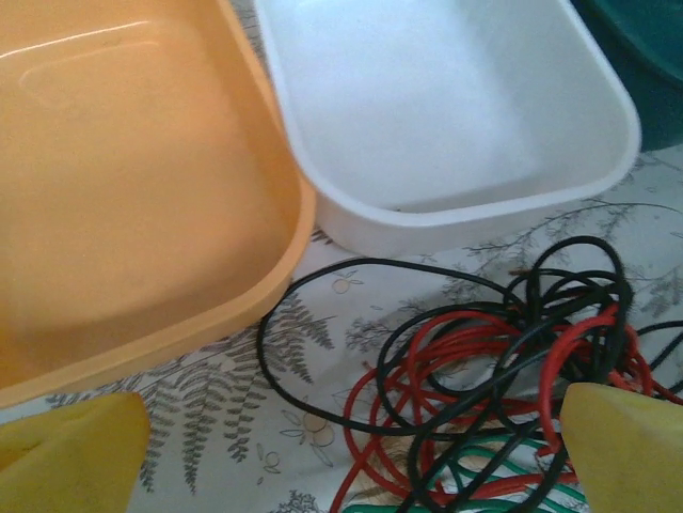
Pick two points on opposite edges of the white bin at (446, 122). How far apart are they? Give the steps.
Physical size ≈ 15.5 cm
Edge pixels: (286, 128), (638, 128)
Apparent size = 638 - 286 = 352 px
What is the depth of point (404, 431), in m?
0.170
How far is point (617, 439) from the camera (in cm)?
7.5
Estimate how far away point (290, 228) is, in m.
0.220
